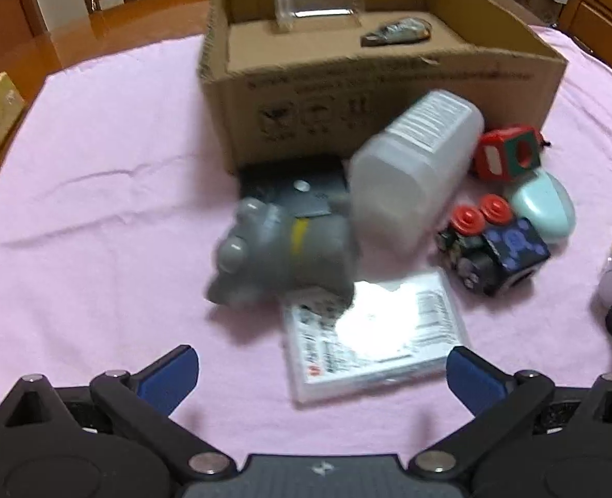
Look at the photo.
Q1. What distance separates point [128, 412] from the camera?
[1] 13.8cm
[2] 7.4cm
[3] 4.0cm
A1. 2

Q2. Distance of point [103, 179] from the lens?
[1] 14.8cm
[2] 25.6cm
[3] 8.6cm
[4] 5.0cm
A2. 2

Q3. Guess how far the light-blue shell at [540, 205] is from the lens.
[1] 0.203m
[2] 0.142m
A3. 1

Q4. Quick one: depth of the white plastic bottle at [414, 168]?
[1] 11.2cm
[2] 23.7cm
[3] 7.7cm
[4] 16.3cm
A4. 4

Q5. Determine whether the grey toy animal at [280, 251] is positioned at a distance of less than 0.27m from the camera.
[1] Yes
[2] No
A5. 1

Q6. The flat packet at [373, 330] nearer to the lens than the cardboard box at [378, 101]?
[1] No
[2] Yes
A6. 2

